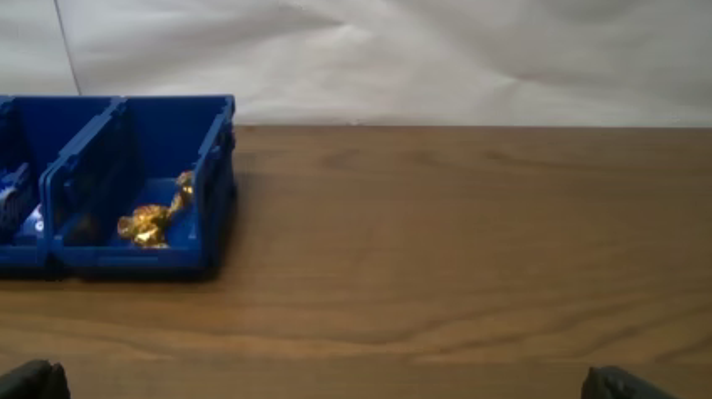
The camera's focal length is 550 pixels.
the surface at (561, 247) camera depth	43 centimetres.
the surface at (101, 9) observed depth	54 centimetres.
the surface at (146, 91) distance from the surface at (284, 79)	15 centimetres.
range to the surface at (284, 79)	58 centimetres.
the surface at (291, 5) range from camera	54 centimetres.
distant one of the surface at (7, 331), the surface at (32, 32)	The surface at (32, 32).
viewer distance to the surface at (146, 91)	58 centimetres.
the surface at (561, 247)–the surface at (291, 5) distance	34 centimetres.
